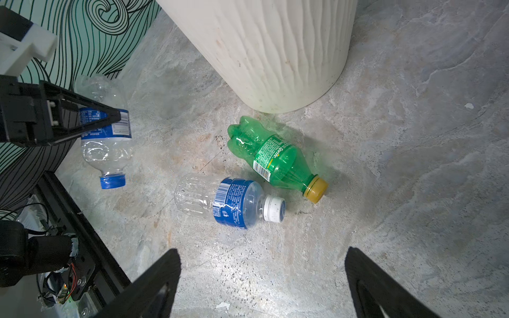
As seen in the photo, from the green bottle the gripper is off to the left.
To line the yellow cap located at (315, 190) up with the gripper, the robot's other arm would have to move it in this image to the left.
